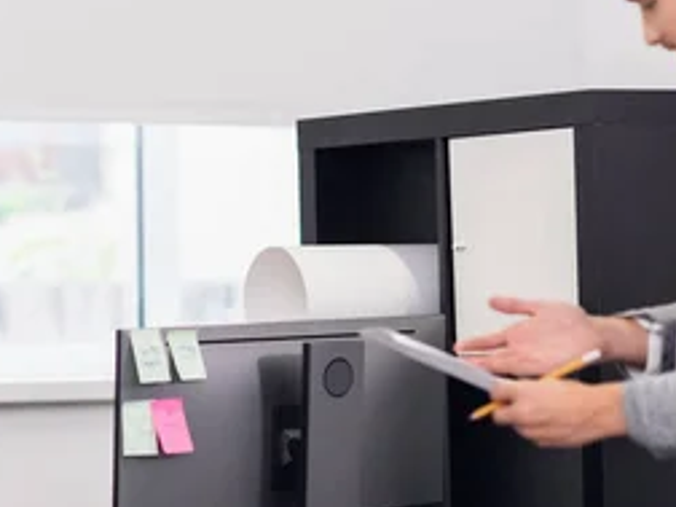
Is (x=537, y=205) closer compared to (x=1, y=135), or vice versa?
(x=537, y=205)

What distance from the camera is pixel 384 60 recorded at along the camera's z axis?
5194 millimetres

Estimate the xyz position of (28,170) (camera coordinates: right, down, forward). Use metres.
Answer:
(-0.69, -0.19, 5.00)

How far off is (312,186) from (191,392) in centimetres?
123

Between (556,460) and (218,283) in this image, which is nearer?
(556,460)

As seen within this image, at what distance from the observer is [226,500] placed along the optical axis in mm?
3168

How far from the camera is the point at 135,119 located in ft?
16.2

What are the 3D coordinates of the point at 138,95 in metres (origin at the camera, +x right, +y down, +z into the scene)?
(-0.44, -0.35, 4.92)

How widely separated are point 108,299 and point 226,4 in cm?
72

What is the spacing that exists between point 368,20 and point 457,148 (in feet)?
4.10

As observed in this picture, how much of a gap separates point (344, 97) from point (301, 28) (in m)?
0.19

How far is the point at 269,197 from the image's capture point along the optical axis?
5.22 meters

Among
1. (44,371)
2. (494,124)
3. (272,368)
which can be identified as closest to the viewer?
(272,368)

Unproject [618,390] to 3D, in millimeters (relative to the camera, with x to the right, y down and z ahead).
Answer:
(288, 141, 2329)

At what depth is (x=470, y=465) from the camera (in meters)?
4.00

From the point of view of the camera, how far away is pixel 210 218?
16.9 ft

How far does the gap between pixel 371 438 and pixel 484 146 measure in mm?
678

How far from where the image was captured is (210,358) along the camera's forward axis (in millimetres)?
3166

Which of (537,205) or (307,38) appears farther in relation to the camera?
(307,38)

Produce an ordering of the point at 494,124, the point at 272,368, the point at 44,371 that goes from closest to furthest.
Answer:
the point at 272,368 < the point at 494,124 < the point at 44,371

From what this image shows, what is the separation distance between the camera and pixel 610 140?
365 cm

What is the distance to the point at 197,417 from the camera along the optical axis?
3135 millimetres

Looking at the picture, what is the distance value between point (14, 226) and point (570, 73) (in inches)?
54.6
